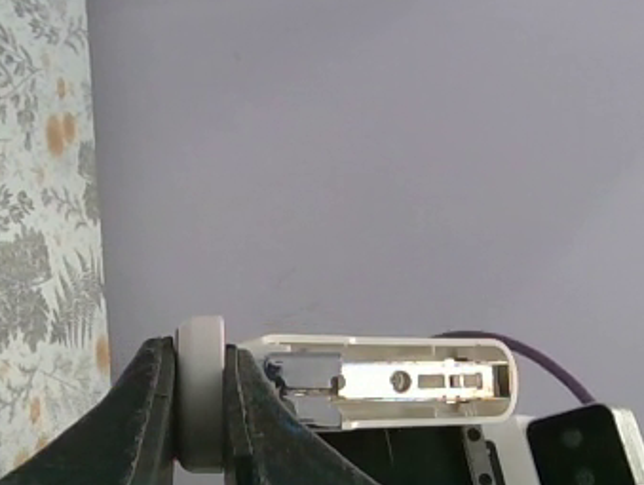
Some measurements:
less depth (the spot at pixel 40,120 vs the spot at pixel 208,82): the spot at pixel 40,120
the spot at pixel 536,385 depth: 81 centimeters
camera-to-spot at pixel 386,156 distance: 82 centimeters
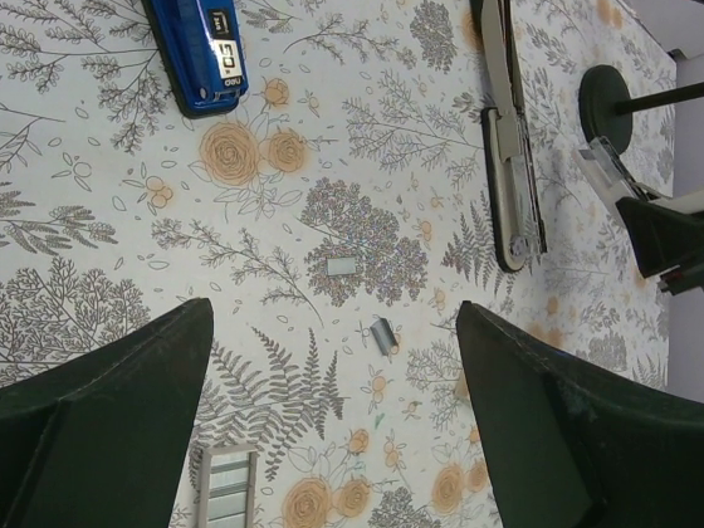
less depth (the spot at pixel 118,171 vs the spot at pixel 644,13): the spot at pixel 118,171
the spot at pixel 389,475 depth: 38 centimeters
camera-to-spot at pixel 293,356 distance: 33 centimeters
